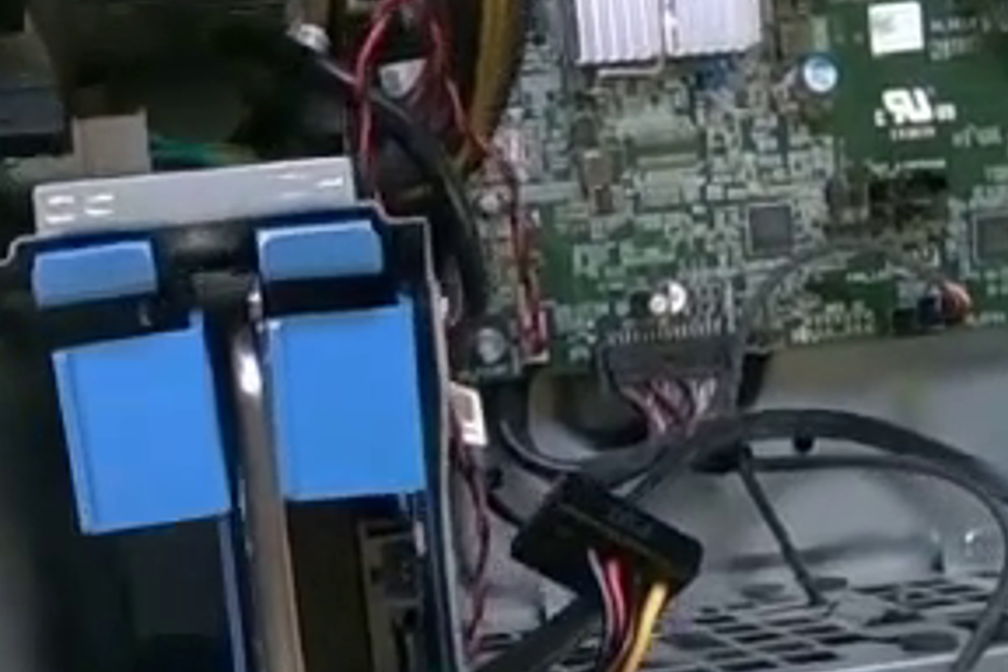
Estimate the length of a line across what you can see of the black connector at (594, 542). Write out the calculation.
True size ≈ 2.2 cm
Endpoints: (537, 511), (676, 587)
Size in the image = √((676 - 537)² + (587 - 511)²) = 158 px
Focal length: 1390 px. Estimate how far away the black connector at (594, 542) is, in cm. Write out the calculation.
Distance = focal length · true size / size in the image = 1390 · 2.2 / 158 = 19.4 cm
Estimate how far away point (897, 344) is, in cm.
35.1
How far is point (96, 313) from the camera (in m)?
0.193
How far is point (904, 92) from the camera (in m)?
0.334
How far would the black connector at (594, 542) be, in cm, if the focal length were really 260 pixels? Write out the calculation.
Distance = focal length · true size / size in the image = 260 · 2.2 / 158 = 3.6 cm
